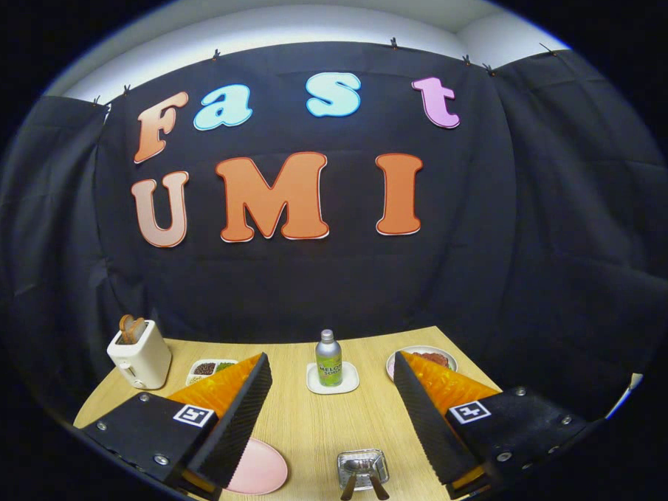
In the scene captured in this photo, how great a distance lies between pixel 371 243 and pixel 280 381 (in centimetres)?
56.1

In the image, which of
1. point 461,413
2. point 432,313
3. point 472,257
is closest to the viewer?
point 461,413

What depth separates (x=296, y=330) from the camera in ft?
2.759

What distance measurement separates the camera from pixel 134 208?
70.6 cm

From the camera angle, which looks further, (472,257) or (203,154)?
(472,257)

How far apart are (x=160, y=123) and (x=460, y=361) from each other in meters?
1.414

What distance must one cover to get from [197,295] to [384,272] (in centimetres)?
70.0

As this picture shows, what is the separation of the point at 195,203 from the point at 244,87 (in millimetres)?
521

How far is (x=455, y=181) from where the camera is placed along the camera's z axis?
29.46 inches

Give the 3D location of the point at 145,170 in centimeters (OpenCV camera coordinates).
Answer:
(-72.7, -36.5, 67.4)

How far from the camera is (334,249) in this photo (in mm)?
786

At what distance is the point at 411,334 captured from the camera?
749 mm

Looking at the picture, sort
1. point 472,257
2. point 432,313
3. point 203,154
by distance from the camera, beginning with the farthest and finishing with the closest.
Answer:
point 432,313 → point 472,257 → point 203,154

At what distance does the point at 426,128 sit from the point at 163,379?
124.1cm

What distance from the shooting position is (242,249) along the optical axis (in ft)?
2.517

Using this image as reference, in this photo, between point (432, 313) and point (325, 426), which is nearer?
point (325, 426)

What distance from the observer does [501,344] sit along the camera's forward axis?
2.512ft

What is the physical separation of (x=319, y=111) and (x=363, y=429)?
1.010 meters

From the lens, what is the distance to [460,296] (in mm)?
836

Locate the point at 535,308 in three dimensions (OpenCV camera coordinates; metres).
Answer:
(0.761, 0.238, 0.646)

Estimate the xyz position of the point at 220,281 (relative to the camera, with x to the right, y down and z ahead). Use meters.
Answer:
(-0.405, 0.124, 0.788)

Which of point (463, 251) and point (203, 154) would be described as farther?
point (463, 251)

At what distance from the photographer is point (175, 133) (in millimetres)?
651
